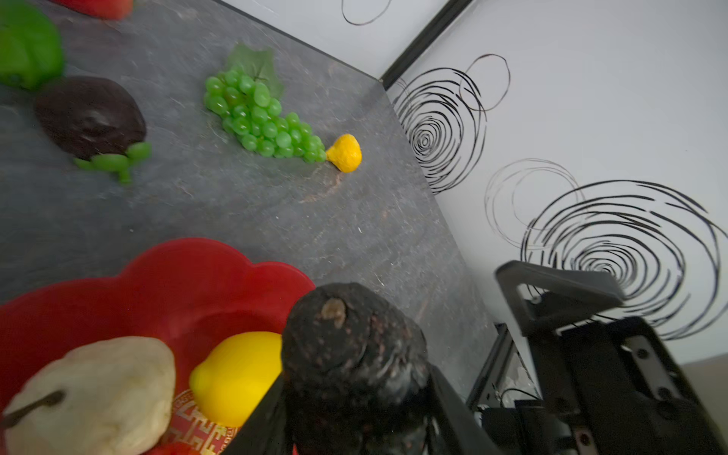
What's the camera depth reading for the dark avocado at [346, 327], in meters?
Approximately 0.071 metres.

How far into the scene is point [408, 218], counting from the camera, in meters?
Approximately 0.539 metres.

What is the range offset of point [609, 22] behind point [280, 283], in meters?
Approximately 0.239 metres.

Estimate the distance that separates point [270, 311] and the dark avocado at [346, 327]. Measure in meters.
Approximately 0.199 metres.

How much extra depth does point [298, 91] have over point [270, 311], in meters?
Approximately 0.205 metres.

